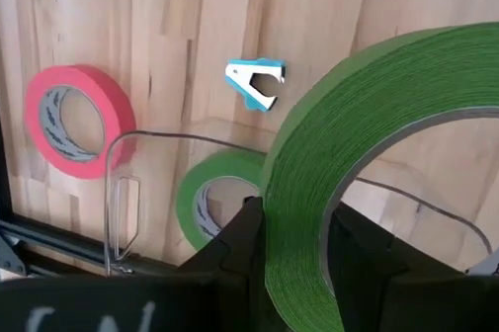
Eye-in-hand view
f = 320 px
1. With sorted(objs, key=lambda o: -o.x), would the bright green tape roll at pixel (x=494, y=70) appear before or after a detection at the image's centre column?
Before.
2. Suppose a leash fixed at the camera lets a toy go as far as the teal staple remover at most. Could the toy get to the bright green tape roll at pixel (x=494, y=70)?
Yes.
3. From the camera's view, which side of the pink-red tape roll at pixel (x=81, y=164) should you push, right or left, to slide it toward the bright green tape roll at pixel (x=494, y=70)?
Left.
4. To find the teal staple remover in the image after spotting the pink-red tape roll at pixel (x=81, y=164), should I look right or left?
Right.
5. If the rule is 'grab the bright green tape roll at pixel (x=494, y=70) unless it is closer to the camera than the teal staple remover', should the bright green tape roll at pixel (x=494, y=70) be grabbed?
No.
